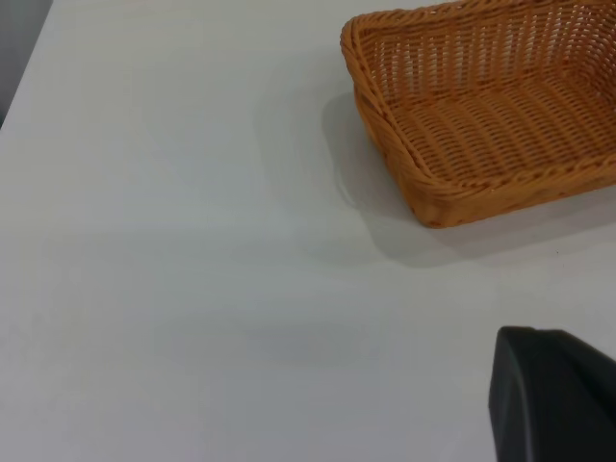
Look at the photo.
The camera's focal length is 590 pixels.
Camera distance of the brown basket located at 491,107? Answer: ~54.6 centimetres
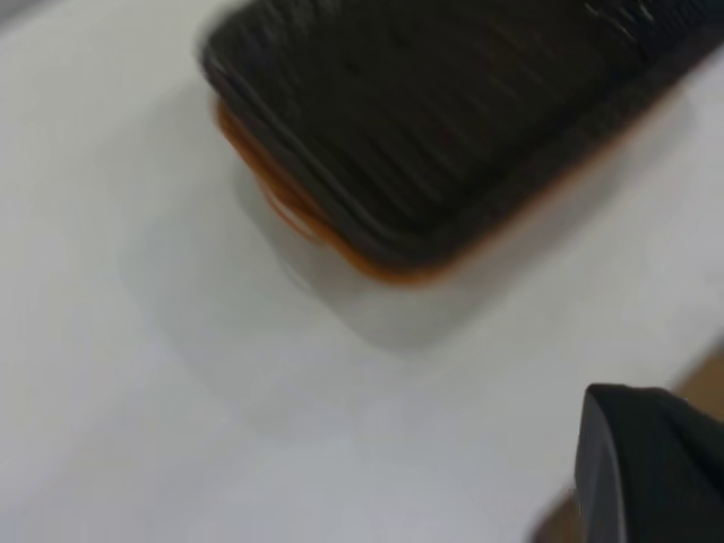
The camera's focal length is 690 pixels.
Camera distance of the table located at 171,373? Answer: ~43.9 centimetres
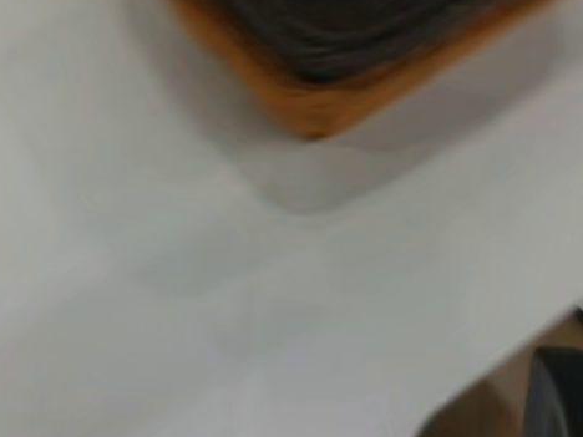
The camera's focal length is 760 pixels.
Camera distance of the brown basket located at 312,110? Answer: ~39.8 centimetres
